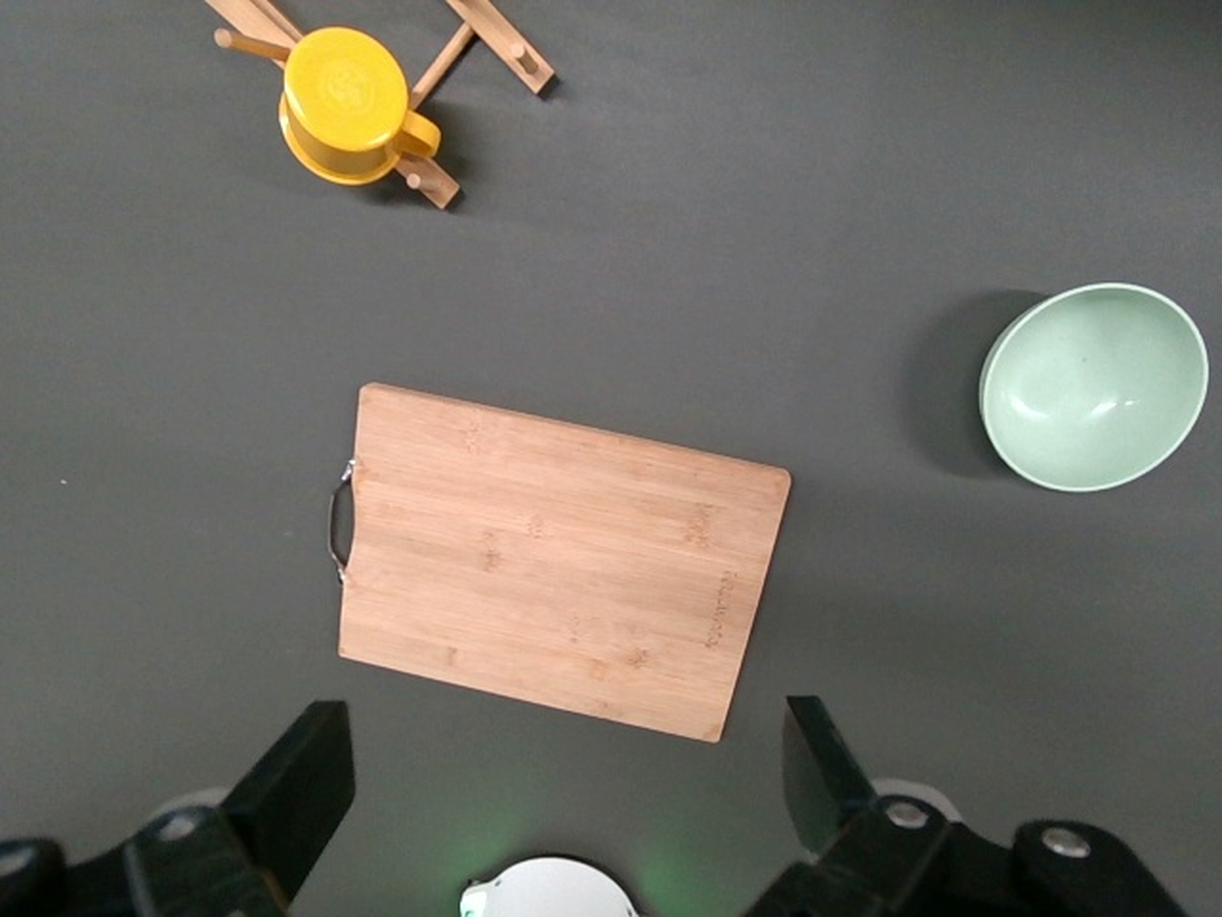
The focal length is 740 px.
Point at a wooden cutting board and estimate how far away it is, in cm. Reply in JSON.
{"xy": [545, 562], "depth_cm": 58.3}
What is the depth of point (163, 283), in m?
0.564
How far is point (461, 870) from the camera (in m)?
0.687
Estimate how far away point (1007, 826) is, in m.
0.618
